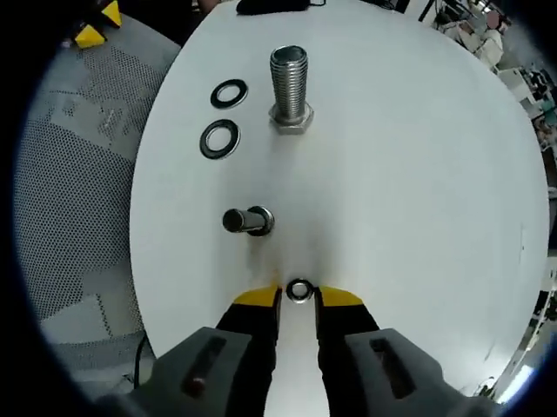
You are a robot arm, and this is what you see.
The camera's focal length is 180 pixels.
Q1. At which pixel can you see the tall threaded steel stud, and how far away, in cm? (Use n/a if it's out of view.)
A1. (289,87), 8.2 cm

